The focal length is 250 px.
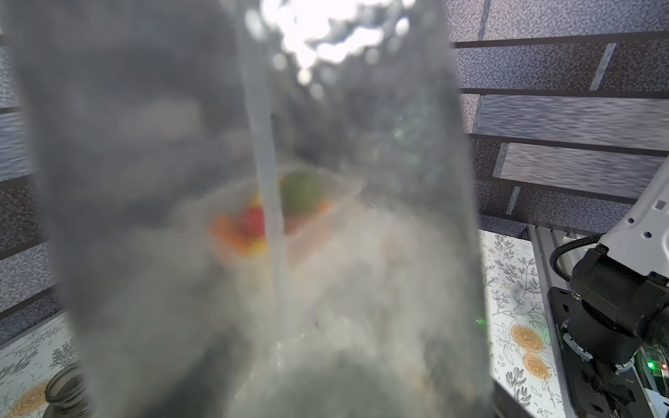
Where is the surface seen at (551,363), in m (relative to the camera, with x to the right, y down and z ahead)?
(0.292, 0.195, 0.339)

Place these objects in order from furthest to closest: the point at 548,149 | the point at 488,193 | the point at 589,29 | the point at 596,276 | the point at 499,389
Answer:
the point at 488,193, the point at 548,149, the point at 589,29, the point at 596,276, the point at 499,389

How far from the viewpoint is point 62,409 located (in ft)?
0.582

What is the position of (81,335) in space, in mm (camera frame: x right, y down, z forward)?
(-305, 143, 296)

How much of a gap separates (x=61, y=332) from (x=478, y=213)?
87.1 centimetres

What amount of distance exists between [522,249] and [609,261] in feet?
0.804

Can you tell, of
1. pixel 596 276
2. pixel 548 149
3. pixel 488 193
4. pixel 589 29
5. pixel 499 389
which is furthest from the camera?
pixel 488 193

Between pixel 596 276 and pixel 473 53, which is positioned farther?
pixel 473 53

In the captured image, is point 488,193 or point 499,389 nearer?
point 499,389

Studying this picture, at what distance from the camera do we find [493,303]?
42.4 cm

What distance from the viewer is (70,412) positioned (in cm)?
17.7

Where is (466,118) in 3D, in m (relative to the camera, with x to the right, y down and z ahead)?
(0.309, -0.198, 0.580)

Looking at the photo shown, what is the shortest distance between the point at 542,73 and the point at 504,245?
33.2cm

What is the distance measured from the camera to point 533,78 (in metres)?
0.495

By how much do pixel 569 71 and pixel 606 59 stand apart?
4.9 cm

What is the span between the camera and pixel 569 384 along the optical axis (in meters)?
0.317

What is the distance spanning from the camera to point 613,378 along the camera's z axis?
0.313 metres

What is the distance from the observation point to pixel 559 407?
0.976 feet

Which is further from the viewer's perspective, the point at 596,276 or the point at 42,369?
the point at 42,369

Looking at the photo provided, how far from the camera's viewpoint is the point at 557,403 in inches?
11.83

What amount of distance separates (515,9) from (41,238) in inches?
36.84

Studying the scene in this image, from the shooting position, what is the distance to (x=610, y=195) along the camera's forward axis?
0.516m

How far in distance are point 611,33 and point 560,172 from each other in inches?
9.36
